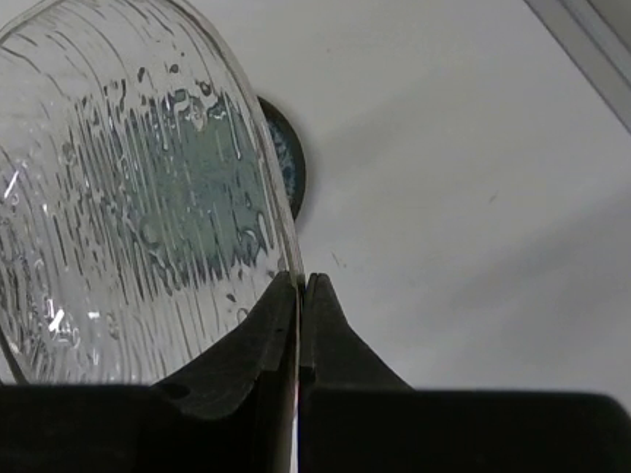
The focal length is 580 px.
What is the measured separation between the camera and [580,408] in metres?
0.03

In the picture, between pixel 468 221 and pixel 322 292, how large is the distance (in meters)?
0.31

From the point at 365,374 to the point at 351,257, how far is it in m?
0.33

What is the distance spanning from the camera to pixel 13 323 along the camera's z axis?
0.21m

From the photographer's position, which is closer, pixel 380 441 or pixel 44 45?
pixel 380 441

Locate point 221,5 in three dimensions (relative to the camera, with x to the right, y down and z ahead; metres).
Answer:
(-0.078, -0.193, 0.470)

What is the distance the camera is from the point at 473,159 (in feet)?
1.38

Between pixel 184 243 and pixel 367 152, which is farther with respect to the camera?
pixel 367 152

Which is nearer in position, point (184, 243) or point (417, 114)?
point (184, 243)

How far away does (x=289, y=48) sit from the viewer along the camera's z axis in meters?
0.46

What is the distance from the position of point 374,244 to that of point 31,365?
0.25 m

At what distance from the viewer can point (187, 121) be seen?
0.609 feet

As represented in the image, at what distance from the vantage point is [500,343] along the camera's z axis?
39.1cm

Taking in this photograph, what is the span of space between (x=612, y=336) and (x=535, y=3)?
0.866 feet

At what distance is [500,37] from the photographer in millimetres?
440

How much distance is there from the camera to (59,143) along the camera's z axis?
19.2 cm

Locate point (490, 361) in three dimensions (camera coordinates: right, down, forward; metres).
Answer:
(0.118, 0.084, 0.389)
